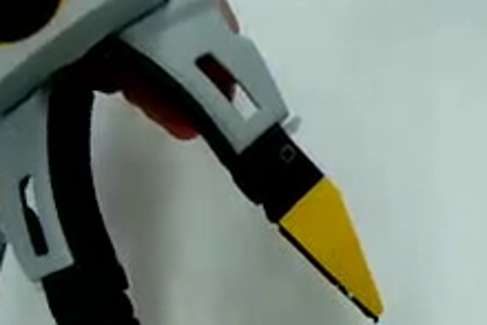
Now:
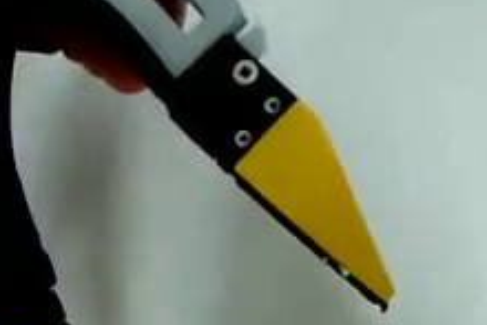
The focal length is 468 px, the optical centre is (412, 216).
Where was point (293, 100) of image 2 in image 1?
[321, 176]
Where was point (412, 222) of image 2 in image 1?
[400, 249]
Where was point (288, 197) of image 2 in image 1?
[314, 238]
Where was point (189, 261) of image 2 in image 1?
[221, 271]
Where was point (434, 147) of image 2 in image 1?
[421, 189]
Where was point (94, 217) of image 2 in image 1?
[139, 229]
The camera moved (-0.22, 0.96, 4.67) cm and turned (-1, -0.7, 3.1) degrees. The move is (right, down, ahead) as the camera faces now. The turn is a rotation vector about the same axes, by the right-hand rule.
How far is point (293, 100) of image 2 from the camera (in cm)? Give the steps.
Same point in image 1: (321, 176)
Lens distortion: too large to triangulate
Depth by eye ≈ 9.3 cm
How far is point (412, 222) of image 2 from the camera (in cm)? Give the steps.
Same point in image 1: (400, 249)
Lens distortion: small
Without the rotation = (400, 249) rotated by (1, 0.7, -3.1) degrees = (407, 241)
Disparity in y = 241 - 222 = 19 px
Pixels from centre = 241 - 216 = 25 px
Depth = (focal length * move down - pixels from centre * move ahead) / disparity = (468 * 0.96 - 25 * 4.67) / 19 = (449.28 - 116.75) / 19 = 332.53 / 19 = 17.5 cm
